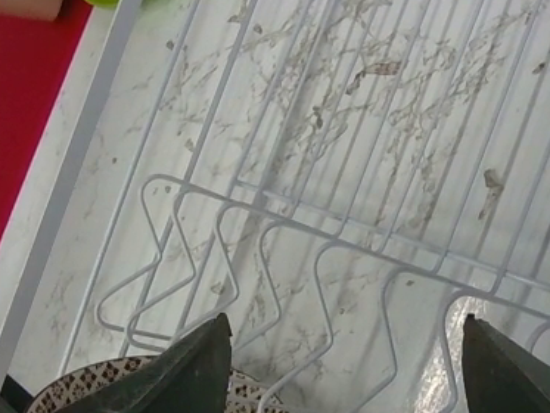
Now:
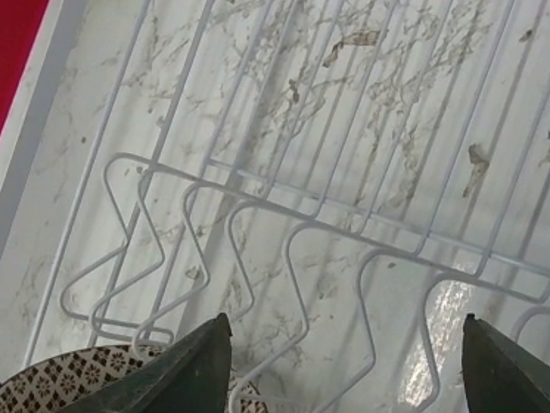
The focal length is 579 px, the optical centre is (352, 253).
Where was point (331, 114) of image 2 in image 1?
[352, 139]
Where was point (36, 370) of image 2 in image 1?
[72, 378]
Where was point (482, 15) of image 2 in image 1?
[498, 48]
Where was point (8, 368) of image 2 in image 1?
[38, 377]
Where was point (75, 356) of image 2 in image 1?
[109, 365]
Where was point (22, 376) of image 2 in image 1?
[61, 383]
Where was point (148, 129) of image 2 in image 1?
[176, 150]
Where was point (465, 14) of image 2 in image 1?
[481, 46]
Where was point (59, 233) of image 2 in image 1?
[89, 249]
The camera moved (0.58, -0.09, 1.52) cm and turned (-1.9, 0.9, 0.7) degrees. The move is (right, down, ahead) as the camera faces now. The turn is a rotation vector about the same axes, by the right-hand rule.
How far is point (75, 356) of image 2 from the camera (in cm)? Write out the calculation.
Same point in image 1: (109, 365)
Lens distortion: small
Without the rotation = (109, 365) rotated by (1.9, -0.9, -0.7) degrees = (101, 349)
Disparity in x = 101 - 75 = 26 px
Pixels from centre = 101 - 352 = -251 px
Depth = (focal length * move right - pixels from centre * move ahead) / disparity = (579 * 0.58 - (-251) * 1.52) / 26 = (335.82 - (-381.52)) / 26 = 717.34 / 26 = 27.6 cm
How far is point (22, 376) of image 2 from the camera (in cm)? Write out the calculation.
Same point in image 1: (61, 383)
Lens distortion: small
Without the rotation = (61, 383) rotated by (1.9, -0.9, -0.7) degrees = (53, 368)
Disparity in x = 53 - 22 = 31 px
Pixels from centre = 53 - 352 = -299 px
Depth = (focal length * move right - pixels from centre * move ahead) / disparity = (579 * 0.58 - (-299) * 1.52) / 31 = (335.82 - (-454.48)) / 31 = 790.3 / 31 = 25.5 cm
